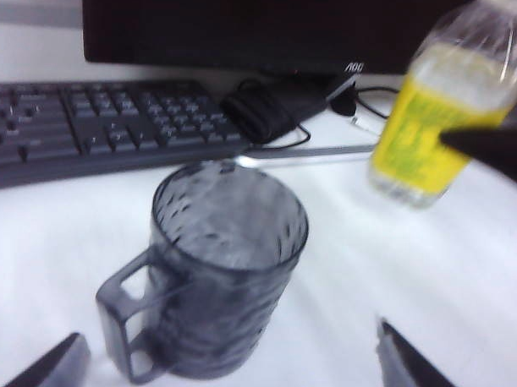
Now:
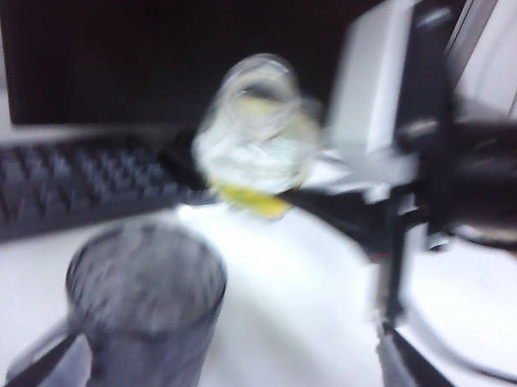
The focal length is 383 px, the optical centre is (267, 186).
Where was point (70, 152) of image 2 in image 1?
[136, 96]
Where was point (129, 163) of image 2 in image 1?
[192, 110]
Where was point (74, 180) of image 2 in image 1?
[141, 122]
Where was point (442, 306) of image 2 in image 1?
[510, 283]
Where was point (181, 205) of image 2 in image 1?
[241, 156]
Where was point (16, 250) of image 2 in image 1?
[86, 185]
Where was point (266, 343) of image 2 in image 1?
[327, 300]
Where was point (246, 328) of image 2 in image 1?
[307, 282]
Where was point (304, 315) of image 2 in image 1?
[365, 277]
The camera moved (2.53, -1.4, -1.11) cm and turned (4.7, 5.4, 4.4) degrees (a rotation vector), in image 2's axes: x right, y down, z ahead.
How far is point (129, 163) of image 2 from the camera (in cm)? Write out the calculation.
In image 1: (192, 110)
Lens distortion: small
Without the rotation = (192, 110) rotated by (-4.7, -5.4, -4.4) degrees = (150, 148)
Parallax in x = 150 - 129 = 21 px
Pixels from centre = 150 - 267 = -117 px
Depth = (focal length * move right - pixels from centre * move ahead) / parallax = (383 * 2.53 - (-117) * (-1.11)) / 21 = (968.99 - 129.87) / 21 = 839.12 / 21 = 40.0 cm
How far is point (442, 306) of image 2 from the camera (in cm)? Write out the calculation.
In image 1: (510, 283)
Lens distortion: small
Without the rotation = (510, 283) rotated by (-4.7, -5.4, -4.4) degrees = (474, 294)
Parallax in x = 474 - 442 = 32 px
Pixels from centre = 474 - 267 = 207 px
Depth = (focal length * move right - pixels from centre * move ahead) / parallax = (383 * 2.53 - 207 * (-1.11)) / 32 = (968.99 - (-229.77)) / 32 = 1198.76 / 32 = 37.5 cm
